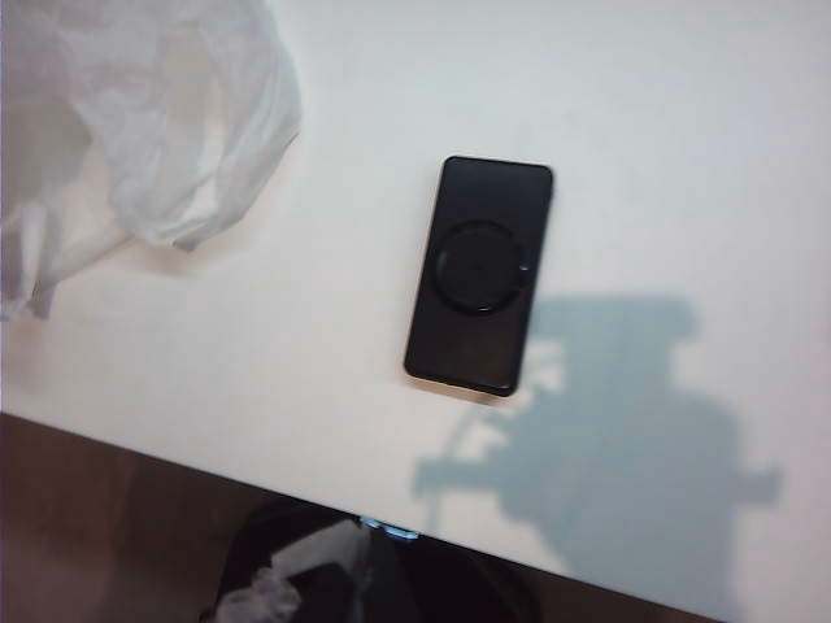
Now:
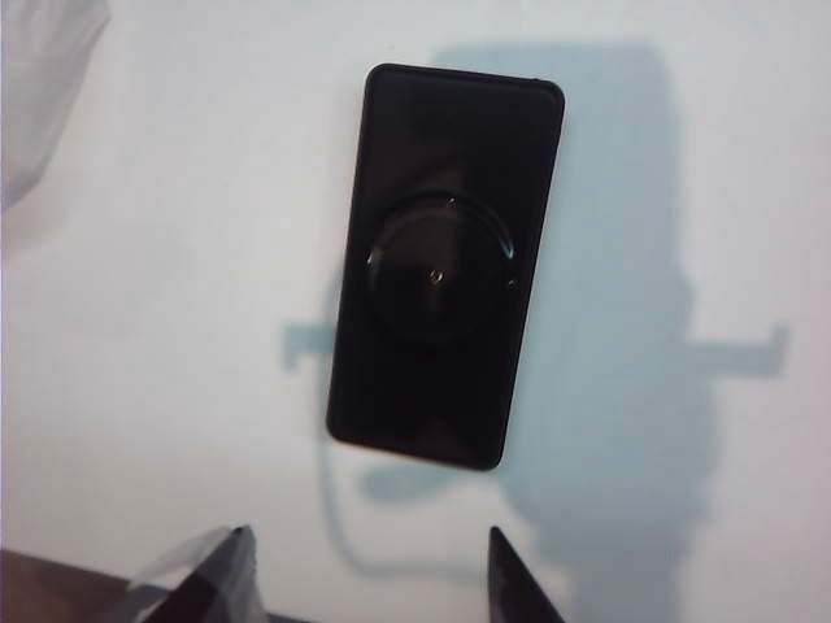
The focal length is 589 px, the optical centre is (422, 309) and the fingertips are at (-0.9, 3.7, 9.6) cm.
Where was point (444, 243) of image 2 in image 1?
[483, 247]
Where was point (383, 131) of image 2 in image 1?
[451, 188]
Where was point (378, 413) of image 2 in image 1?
[437, 352]
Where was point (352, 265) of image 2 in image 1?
[428, 261]
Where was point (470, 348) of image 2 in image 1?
[498, 311]
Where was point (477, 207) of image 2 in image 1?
[504, 228]
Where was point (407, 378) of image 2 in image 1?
[457, 330]
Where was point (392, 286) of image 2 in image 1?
[451, 272]
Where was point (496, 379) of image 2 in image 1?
[514, 332]
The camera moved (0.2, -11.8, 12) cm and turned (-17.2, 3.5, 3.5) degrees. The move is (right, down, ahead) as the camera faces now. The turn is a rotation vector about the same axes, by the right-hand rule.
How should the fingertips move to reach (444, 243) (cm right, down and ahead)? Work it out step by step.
Match in image 1: (483, 247)
Lens distortion: small
With the camera's turn undone = (483, 247) rotated by (17.2, -3.5, -3.5) degrees = (440, 54)
Parallax in y = 54 - 243 = -189 px
Pixels from centre = 54 - 309 = -255 px
Depth = (focal length * move down - pixels from centre * move ahead) / parallax = (589 * (-11.8) - (-255) * 12) / (-189) = (-6950.2 - (-3060)) / (-189) = -3890.2 / (-189) = 20.6 cm
Right of the camera = (x - centre x) * depth / focal length = (444 - 422) * 20.6 / 589 = 0.8 cm
Down from the camera = (y - centre y) * depth / focal length = (243 - 309) * 20.6 / 589 = -2.3 cm
From the fingertips = (right, down, depth) - fingertips = (0.8, -2.3, 20.6) - (-0.9, 3.7, 9.6) = (1.7, -6.0, 11.0) cm
Between the fingers? no
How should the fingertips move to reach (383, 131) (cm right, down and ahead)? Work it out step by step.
Match in image 1: (451, 188)
Lens distortion: small
With the camera's turn undone = (451, 188) rotated by (17.2, -3.5, -3.5) degrees = (402, -15)
Parallax in y = -15 - 131 = -146 px
Pixels from centre = -15 - 309 = -324 px
Depth = (focal length * move down - pixels from centre * move ahead) / parallax = (589 * (-11.8) - (-324) * 12) / (-146) = (-6950.2 - (-3888)) / (-146) = -3062.2 / (-146) = 21.0 cm
Right of the camera = (x - centre x) * depth / focal length = (383 - 422) * 21.0 / 589 = -1.4 cm
Down from the camera = (y - centre y) * depth / focal length = (131 - 309) * 21.0 / 589 = -6.3 cm
From the fingertips = (right, down, depth) - fingertips = (-1.4, -6.3, 21.0) - (-0.9, 3.7, 9.6) = (-0.5, -10.0, 11.4) cm
Between the fingers? no
